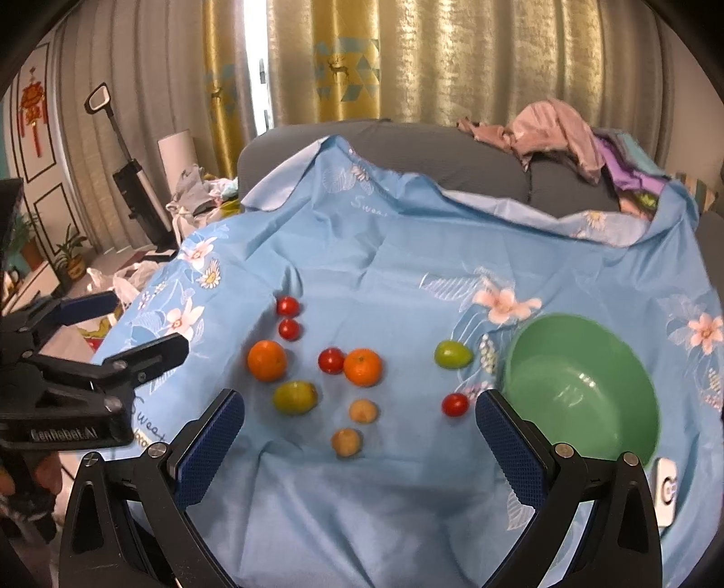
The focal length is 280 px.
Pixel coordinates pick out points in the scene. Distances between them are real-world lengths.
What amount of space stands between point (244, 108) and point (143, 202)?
682 mm

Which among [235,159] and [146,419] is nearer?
[146,419]

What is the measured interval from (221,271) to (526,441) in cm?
48.4

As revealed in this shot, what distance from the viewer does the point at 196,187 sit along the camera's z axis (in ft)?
2.137

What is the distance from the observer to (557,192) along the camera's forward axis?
0.489 meters

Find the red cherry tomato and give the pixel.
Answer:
(455, 404)

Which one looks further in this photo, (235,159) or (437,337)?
(235,159)

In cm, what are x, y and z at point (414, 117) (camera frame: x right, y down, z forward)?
(19.8, -70.4, 82.8)

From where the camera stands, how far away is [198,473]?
0.064 meters

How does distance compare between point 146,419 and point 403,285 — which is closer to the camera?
point 146,419

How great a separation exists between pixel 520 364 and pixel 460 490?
0.516 feet

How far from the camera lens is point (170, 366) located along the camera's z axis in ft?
0.378

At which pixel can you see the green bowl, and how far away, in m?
(584, 326), 0.247 m

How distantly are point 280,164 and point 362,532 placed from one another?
73.0cm

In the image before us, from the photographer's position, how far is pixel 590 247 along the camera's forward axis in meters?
0.452

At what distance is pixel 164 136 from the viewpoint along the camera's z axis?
0.906m

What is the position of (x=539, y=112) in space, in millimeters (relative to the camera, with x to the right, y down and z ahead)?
(440, -486, 447)

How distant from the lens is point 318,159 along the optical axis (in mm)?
584

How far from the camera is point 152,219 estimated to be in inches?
42.08
